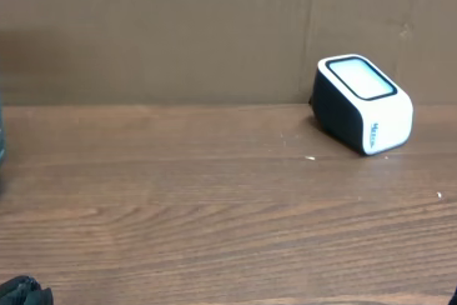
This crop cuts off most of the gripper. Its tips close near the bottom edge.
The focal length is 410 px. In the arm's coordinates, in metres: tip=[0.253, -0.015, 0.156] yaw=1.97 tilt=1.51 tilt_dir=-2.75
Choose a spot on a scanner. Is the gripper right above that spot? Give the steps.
Scanner: at (363, 105)
Going straight down, the gripper lands: below the picture
Gap right in the picture: about 0.152 m
Gap up in the picture: about 0.378 m
Picture right, in the arm's axes = (cos(yaw), sin(yaw)) = (cos(1.97), sin(1.97)) = (-0.389, 0.921)
Picture up, in the arm's axes = (-sin(yaw), cos(yaw)) = (-0.921, -0.389)
Move = gap right * picture right + gap up * picture up = 0.152 * (-0.389, 0.921) + 0.378 * (-0.921, -0.389) = (-0.407, -0.007) m
Goal = tip + move = (0.253, -0.015) + (-0.407, -0.007) = (-0.154, -0.022) m
Length of the move = sqrt((-0.407)^2 + (-0.007)^2) = 0.407 m
Lined up (within 0.02 m)? 0.407 >= 0.02, so no
